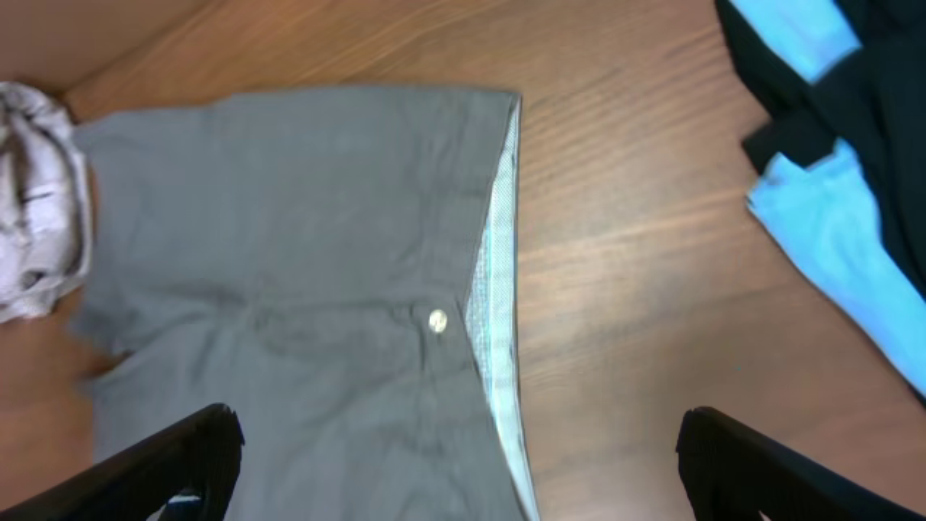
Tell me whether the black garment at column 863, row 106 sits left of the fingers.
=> No.
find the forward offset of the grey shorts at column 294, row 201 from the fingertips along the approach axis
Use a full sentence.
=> Ignoring sideways offset, the grey shorts at column 294, row 201 is ahead of the fingertips along the tool axis by 376 mm.
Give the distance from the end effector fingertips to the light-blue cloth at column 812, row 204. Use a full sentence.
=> The light-blue cloth at column 812, row 204 lies roughly 313 mm from the fingertips.
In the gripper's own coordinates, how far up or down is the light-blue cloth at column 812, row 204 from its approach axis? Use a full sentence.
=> In gripper coordinates, the vertical correction needed to align with the light-blue cloth at column 812, row 204 is 21 mm down.
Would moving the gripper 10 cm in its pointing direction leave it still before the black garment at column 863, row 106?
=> Yes.
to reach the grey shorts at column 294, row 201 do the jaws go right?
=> No.
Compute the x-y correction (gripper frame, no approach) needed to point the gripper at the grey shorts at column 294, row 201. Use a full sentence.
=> To line the gripper up with the grey shorts at column 294, row 201 in its own frame, it should move 167 mm left and 72 mm down.
